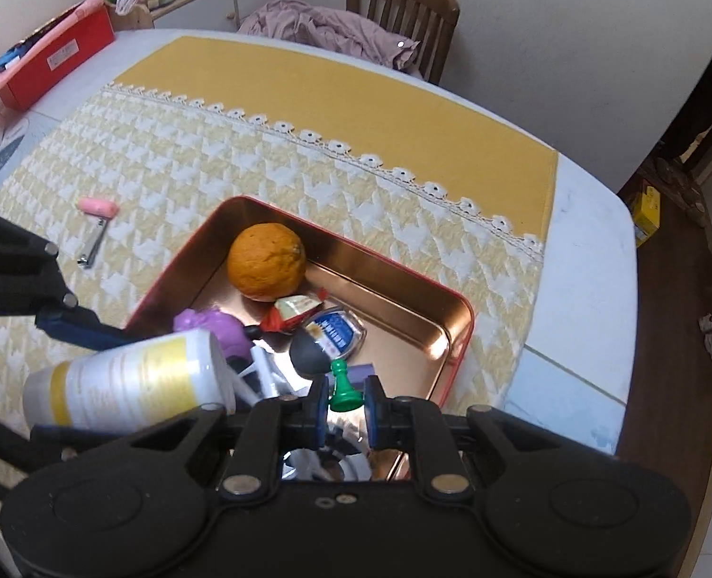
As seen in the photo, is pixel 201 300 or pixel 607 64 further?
pixel 607 64

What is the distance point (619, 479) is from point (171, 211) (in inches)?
14.03

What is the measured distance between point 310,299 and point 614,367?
281mm

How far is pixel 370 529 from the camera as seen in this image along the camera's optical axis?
0.04m

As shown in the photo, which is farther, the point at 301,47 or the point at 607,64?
the point at 607,64

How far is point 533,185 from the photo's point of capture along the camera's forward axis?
0.34m

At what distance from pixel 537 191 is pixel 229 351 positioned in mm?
340

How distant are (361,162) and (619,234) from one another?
1.031 ft

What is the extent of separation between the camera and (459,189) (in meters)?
0.33

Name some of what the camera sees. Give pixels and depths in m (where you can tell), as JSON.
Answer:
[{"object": "red box", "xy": [47, 68]}, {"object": "tin", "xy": [455, 338]}, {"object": "small green pawn", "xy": [343, 395], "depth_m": 0.136}, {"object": "pink eraser", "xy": [98, 206], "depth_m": 0.284}, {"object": "small metal clipper", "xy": [92, 245], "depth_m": 0.271}]

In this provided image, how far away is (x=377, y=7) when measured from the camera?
0.86 meters

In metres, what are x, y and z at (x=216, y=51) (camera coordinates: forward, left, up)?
(0.447, 0.224, 0.390)

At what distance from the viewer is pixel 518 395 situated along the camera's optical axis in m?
0.24

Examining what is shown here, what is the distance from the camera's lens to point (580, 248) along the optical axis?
31.3 cm

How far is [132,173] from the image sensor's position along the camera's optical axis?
0.32 meters

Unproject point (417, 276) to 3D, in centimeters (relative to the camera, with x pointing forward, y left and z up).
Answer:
(21.2, -3.7, 0.8)

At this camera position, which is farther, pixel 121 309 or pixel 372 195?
pixel 372 195

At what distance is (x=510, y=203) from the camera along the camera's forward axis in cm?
32.7
